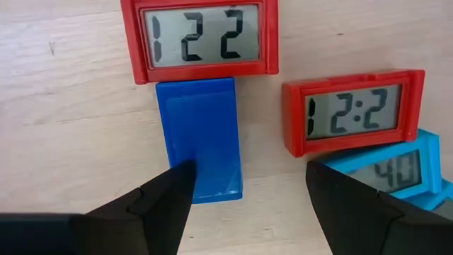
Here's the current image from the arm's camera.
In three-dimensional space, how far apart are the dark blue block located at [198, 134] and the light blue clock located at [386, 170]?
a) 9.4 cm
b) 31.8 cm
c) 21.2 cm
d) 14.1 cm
a) 9.4 cm

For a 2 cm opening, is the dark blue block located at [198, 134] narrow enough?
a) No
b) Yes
a) No

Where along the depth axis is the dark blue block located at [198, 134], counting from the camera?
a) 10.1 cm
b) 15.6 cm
a) 10.1 cm

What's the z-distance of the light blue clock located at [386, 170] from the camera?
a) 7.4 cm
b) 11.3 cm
b) 11.3 cm

